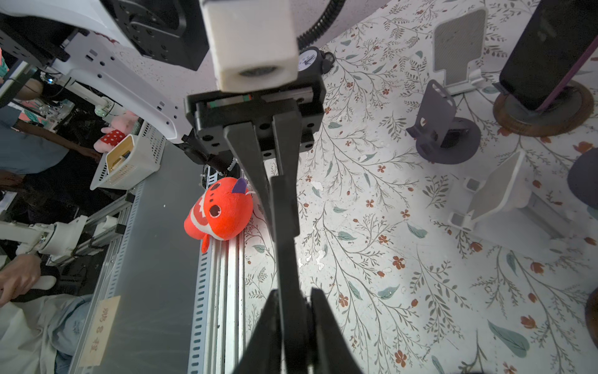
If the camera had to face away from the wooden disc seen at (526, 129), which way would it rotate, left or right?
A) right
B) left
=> B) left
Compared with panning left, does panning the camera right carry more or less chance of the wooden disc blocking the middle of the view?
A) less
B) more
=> B) more
